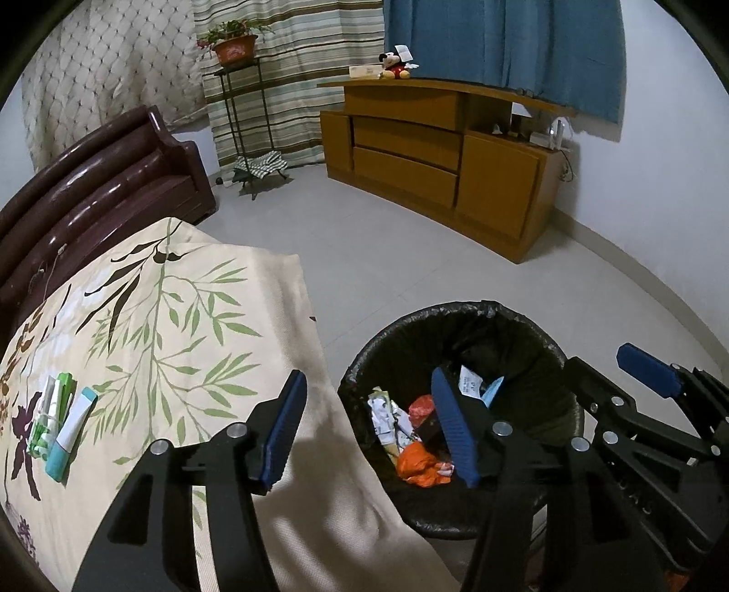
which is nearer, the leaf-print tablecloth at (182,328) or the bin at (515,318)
The closer one is the leaf-print tablecloth.

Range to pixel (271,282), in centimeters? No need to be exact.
Its depth is about 21 centimeters.

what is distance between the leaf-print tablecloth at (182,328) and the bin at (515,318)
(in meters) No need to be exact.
It comes to 0.31 meters.

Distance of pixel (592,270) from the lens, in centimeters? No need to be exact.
105 centimeters from the camera.

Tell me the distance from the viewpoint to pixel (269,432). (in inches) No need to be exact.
It's about 3 inches away.

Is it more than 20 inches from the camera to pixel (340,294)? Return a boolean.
true

